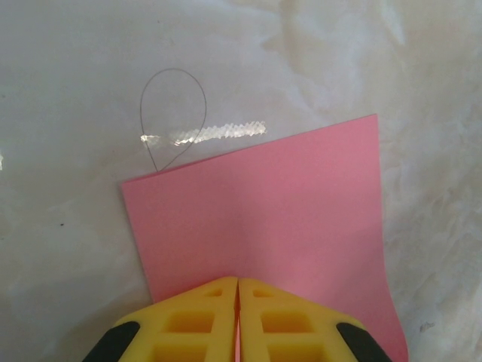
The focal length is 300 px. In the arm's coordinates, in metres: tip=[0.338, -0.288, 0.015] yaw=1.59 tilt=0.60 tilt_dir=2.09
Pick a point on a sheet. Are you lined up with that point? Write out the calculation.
Sheet: pixel (286, 204)
Going straight down, the gripper lands at: (237, 291)
Gap right in the image: about 0.018 m
Gap up in the image: about 0.027 m
Image right, in the arm's axes = (cos(yaw), sin(yaw)) = (cos(1.59), sin(1.59)) = (-0.019, 1.000)
Image up, in the arm's axes = (-sin(yaw), cos(yaw)) = (-1.000, -0.019)
Move = gap right * image right + gap up * image up = 0.018 * (-0.019, 1.000) + 0.027 * (-1.000, -0.019) = (-0.027, 0.017) m
Goal = tip + move = (0.338, -0.288) + (-0.027, 0.017) = (0.311, -0.271) m
Distance to move = sqrt((-0.027)^2 + 0.017^2) = 0.032 m
Lined up (within 0.02 m)? 0.032 >= 0.02, so no
